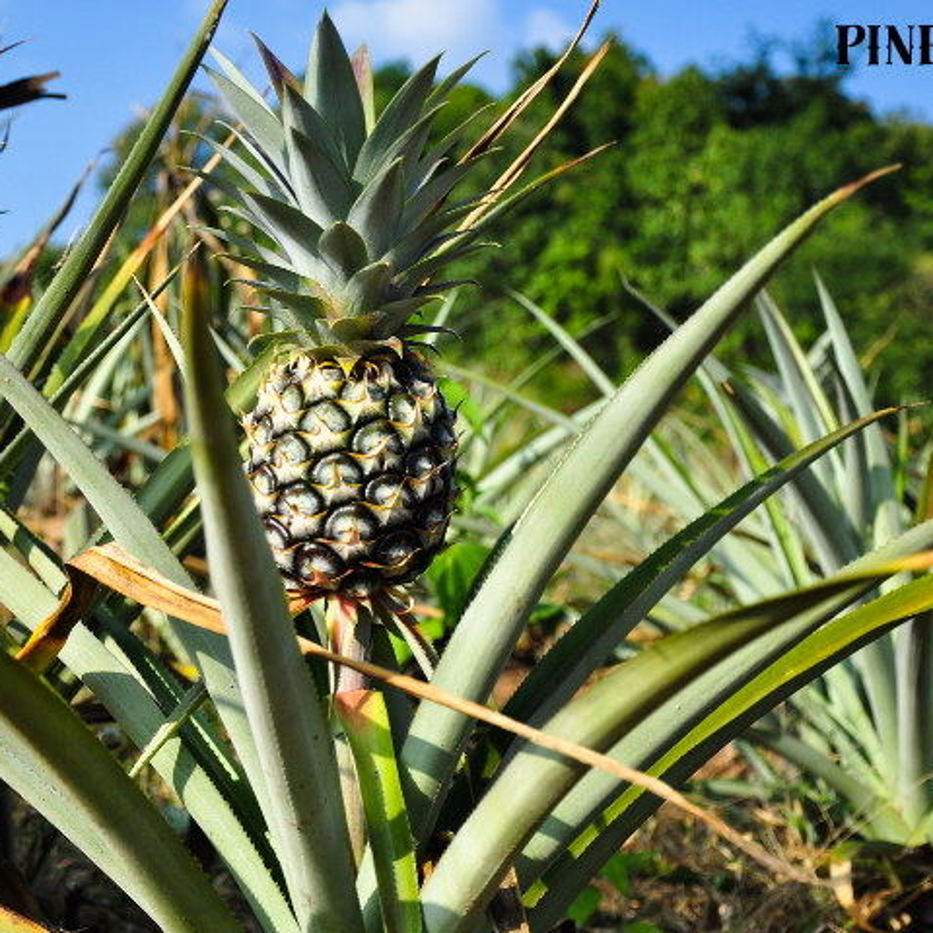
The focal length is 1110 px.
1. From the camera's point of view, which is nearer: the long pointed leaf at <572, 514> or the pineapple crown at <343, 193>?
The long pointed leaf
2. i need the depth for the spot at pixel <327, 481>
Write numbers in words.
Fifty-seven centimetres
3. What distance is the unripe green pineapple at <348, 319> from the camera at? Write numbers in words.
Fifty-eight centimetres
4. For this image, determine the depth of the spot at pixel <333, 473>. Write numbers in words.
Fifty-seven centimetres
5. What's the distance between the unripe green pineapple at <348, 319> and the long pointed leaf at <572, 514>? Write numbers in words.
Seventeen centimetres
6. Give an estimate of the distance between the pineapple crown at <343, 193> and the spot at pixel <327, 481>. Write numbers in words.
Sixteen centimetres
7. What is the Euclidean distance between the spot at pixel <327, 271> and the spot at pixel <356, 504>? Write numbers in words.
Thirteen centimetres
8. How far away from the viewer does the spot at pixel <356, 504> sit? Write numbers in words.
Fifty-six centimetres
